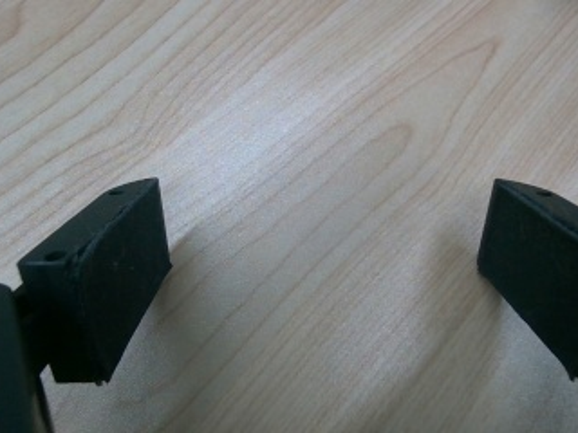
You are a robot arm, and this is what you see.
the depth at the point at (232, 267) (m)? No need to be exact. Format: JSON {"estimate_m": 0.10}
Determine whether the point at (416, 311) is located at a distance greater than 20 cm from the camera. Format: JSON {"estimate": false}
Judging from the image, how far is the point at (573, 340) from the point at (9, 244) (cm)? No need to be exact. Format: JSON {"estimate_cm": 12}
